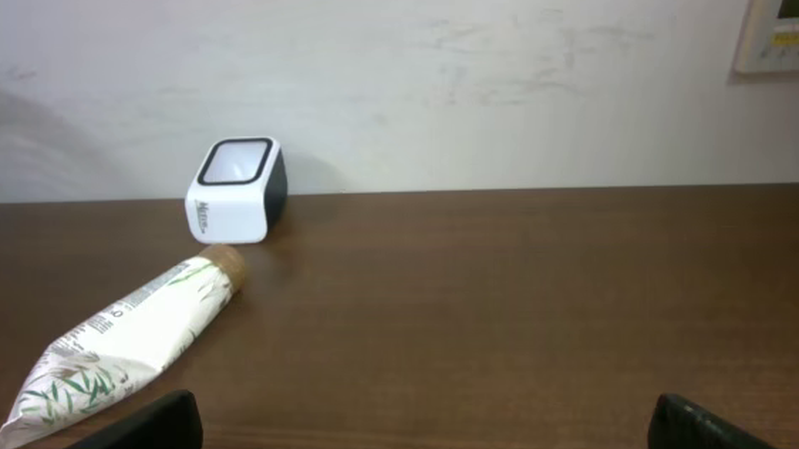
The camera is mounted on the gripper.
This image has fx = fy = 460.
Input: What does the tube measure across? Report lengths in meters. Roughly is fine.
Output: 0.06 m
Input: Please report the distance between the lens and the tube. Report lengths in meters. Roughly is fine.
Output: 0.32 m
